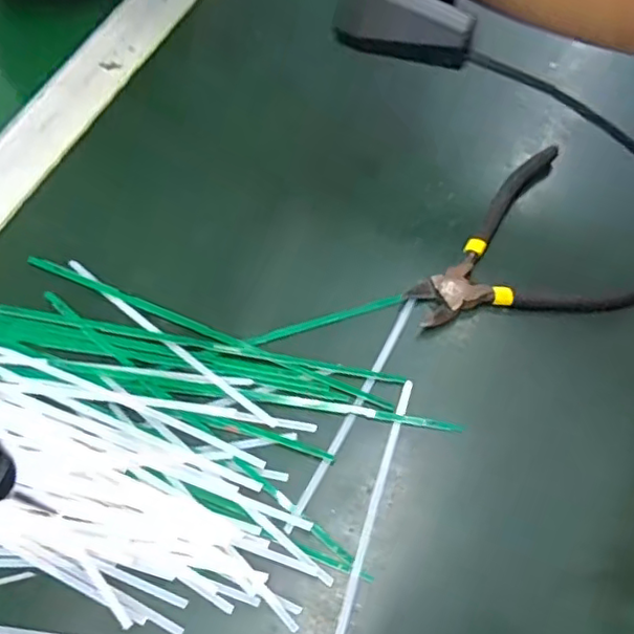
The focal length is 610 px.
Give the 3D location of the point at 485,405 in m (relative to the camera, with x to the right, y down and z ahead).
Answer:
(0.091, 0.050, 0.316)

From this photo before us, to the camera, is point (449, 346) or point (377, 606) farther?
point (449, 346)

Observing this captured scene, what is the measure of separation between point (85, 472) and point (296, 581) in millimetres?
112

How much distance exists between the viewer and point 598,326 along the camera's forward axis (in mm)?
335

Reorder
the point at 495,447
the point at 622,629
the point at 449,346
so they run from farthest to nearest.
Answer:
1. the point at 449,346
2. the point at 495,447
3. the point at 622,629

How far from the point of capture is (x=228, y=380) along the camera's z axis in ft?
1.05

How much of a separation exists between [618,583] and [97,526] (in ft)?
0.81

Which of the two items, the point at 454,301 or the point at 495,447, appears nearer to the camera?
the point at 495,447

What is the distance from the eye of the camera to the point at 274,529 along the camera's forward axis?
27.9 centimetres

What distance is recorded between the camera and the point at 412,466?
298 millimetres

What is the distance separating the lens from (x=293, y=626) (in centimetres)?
25.8

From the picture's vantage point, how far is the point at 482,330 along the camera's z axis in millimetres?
338

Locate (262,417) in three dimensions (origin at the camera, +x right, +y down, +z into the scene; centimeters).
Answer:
(-2.6, 5.4, 31.1)

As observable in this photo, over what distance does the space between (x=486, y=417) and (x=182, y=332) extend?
0.550 ft

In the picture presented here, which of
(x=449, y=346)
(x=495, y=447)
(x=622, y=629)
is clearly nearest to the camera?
(x=622, y=629)

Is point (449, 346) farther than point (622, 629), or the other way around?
point (449, 346)

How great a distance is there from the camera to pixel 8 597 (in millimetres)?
272

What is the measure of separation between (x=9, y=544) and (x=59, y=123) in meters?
0.26

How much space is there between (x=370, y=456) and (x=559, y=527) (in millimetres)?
102

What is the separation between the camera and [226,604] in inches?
10.42

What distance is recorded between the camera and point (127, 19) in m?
0.47

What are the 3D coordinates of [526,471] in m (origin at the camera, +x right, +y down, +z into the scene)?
(0.109, 0.081, 0.296)

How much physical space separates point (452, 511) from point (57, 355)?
8.56 inches
